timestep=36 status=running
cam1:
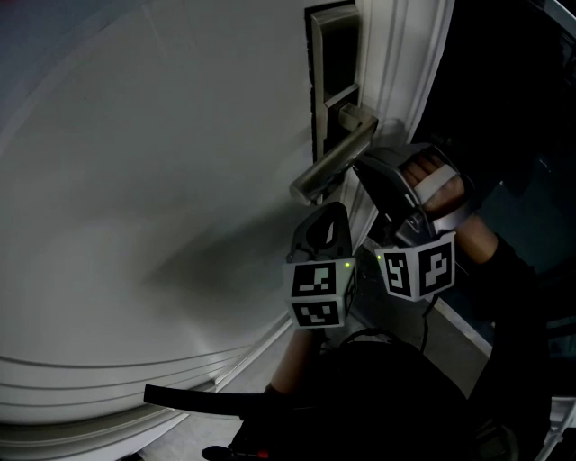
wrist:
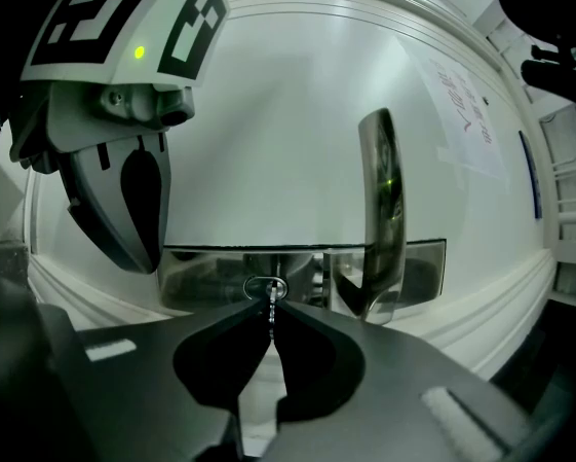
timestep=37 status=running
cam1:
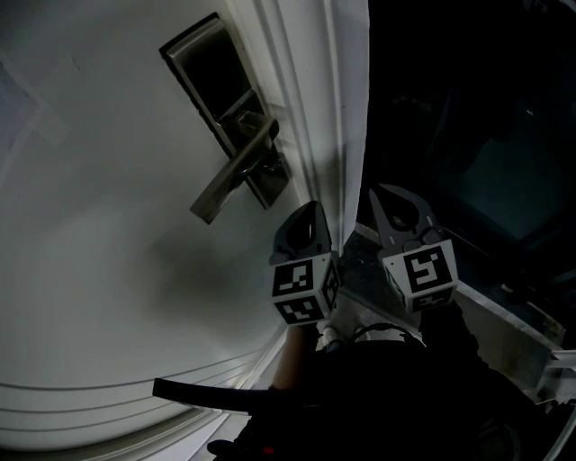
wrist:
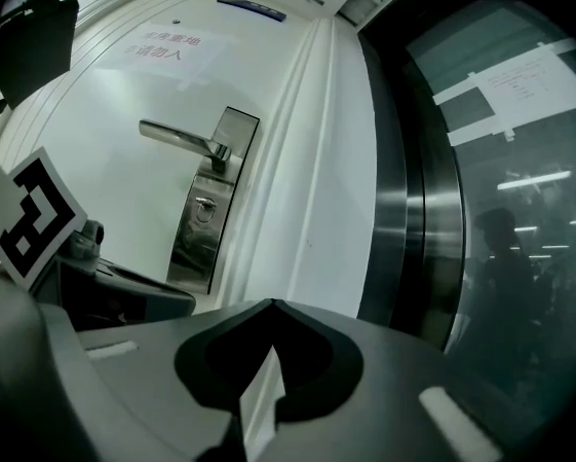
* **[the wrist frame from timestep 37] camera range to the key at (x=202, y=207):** 0.210 metres
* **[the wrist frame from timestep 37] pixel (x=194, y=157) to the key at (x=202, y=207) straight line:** 0.090 metres
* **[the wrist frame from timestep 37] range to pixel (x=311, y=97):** 0.253 metres
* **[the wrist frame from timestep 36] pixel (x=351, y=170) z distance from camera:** 0.142 metres
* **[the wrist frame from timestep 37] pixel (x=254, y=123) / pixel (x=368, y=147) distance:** 0.271 metres
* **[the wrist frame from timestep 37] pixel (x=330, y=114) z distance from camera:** 0.270 metres
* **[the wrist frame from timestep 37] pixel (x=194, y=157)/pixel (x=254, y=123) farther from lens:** Pixel (x=254, y=123)
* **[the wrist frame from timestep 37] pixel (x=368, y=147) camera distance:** 0.328 metres
